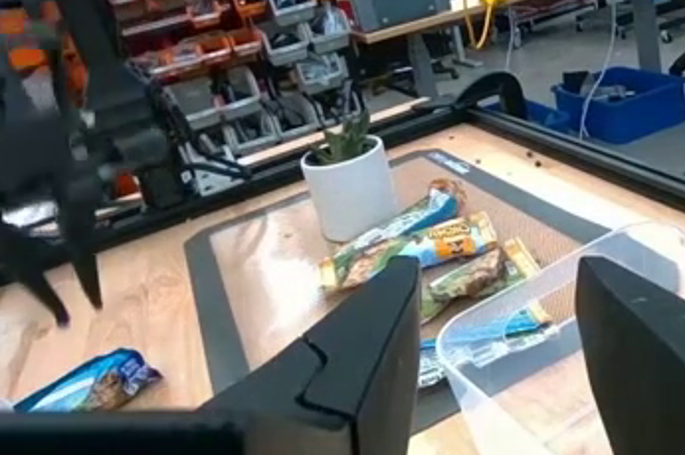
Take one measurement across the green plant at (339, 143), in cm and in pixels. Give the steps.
Physical span ~ 5.2 cm
Opposite edges: (315, 156), (366, 130)
Span in pixels = sqrt((366 - 315)**2 + (156 - 130)**2) = 57 px
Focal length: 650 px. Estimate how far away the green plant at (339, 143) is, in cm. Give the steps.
Depth = focal length * physical span / span in pixels = 650 * 5.2 / 57 = 59.3 cm
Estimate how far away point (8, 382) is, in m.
0.471
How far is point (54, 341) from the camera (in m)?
0.518
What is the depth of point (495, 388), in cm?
34.9
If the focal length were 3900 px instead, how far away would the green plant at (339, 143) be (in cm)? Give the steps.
Depth = focal length * physical span / span in pixels = 3900 * 5.2 / 57 = 355.8 cm
